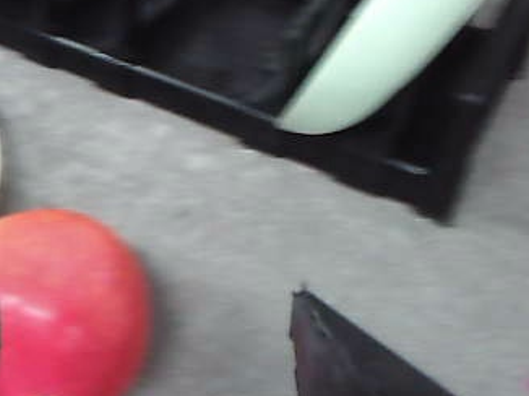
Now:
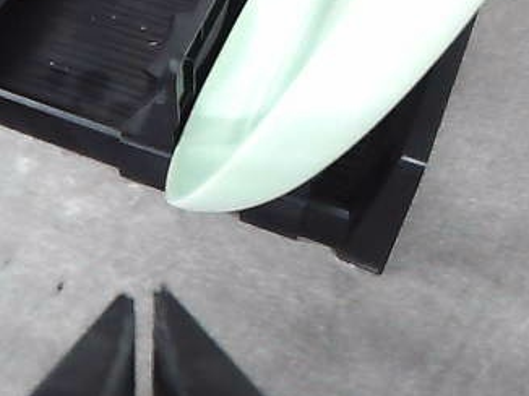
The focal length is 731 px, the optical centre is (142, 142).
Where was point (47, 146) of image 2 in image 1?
[182, 119]
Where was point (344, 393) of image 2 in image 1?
[411, 306]
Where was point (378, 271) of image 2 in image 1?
[446, 224]
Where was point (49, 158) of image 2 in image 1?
[183, 127]
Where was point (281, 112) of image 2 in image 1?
[379, 10]
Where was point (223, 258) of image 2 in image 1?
[317, 206]
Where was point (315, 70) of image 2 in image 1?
out of view
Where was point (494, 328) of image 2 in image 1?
out of view
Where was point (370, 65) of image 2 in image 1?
out of view
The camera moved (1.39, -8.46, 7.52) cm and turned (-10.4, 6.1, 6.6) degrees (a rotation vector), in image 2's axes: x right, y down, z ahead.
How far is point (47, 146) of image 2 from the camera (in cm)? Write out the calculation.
Match in image 1: (182, 119)
Lens distortion: small
Without the rotation = (182, 119) rotated by (10.4, -6.1, -6.6) degrees = (93, -16)
Shift in y = -16 − 146 = -162 px
Pixels from centre = -16 − 142 = -158 px
Depth = (focal length × move down − pixels from centre × move ahead) ÷ shift = (731 × (-8.46) − (-158) × 7.52) ÷ (-162) = (-6184.26 − (-1188.16)) ÷ (-162) = -4996.1 ÷ (-162) = 30.8 cm
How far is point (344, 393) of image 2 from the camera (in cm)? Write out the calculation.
Match in image 1: (411, 306)
Lens distortion: small
Without the rotation = (411, 306) rotated by (10.4, -6.1, -6.6) degrees = (330, 142)
Shift in y = 142 − 393 = -251 px
Pixels from centre = 142 − 142 = 0 px
Depth = (focal length × move down − pixels from centre × move ahead) ÷ shift = (731 × (-8.46) − 0 × 7.52) ÷ (-251) = (-6184.26 − 0) ÷ (-251) = -6184.26 ÷ (-251) = 24.6 cm
